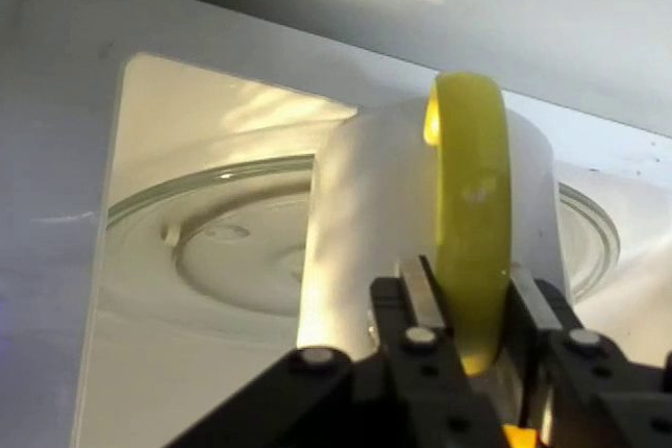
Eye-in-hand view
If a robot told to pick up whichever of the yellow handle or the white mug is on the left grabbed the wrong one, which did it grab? the yellow handle
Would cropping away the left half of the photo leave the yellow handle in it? yes
